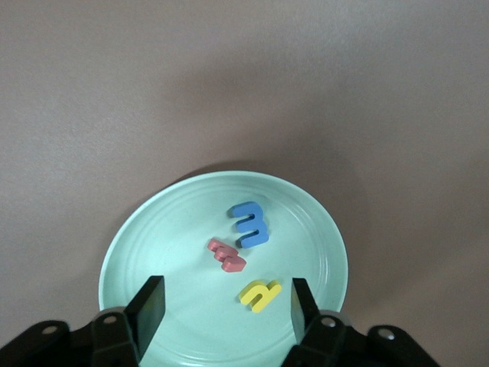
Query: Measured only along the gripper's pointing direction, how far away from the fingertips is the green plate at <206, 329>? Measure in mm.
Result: 97 mm
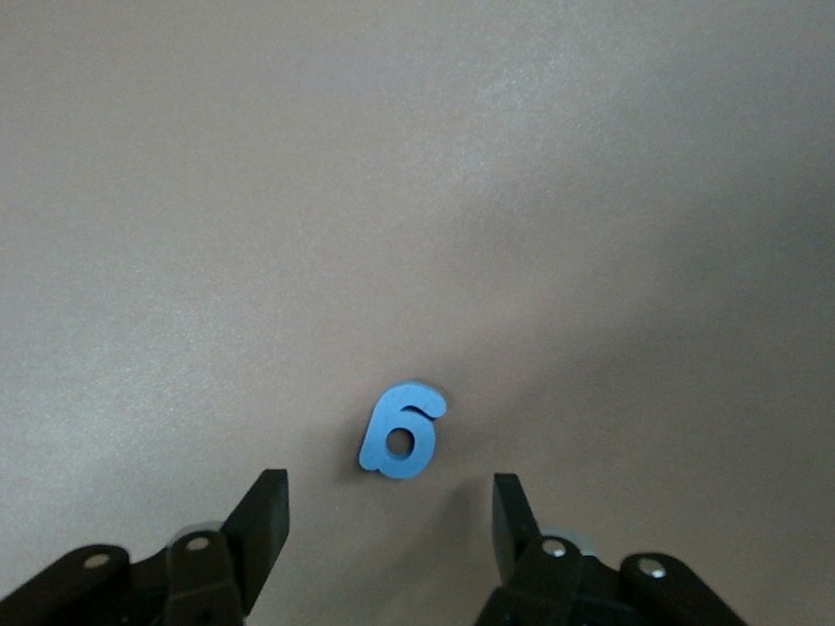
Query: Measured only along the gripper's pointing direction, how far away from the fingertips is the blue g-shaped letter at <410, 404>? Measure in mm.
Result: 8 mm
